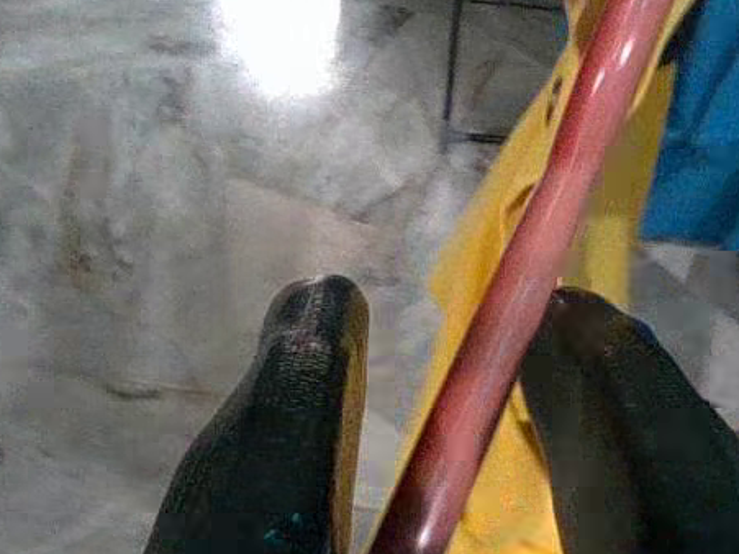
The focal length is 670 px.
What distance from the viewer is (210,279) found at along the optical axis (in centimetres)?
109.5

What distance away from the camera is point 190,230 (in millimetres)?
1173

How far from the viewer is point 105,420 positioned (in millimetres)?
931

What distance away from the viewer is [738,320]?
1.073 meters

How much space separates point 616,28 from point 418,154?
4.170 ft

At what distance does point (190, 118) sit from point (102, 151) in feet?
0.625

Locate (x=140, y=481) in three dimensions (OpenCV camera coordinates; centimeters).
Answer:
(-29.6, 26.5, 88.1)

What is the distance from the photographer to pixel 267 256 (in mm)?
1132

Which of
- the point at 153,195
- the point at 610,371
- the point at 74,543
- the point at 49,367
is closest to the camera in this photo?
the point at 610,371

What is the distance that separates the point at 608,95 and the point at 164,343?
99.0cm

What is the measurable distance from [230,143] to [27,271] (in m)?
0.451

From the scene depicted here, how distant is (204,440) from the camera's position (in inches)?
2.60

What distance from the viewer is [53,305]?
3.457 feet

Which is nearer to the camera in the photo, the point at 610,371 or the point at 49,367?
the point at 610,371

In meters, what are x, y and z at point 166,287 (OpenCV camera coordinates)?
(-0.322, 0.017, 1.083)

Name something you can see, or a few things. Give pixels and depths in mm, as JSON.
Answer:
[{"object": "pink rod", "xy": [525, 259], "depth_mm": 84}]

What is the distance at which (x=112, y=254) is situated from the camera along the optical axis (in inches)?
44.45

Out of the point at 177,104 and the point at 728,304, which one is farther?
the point at 177,104
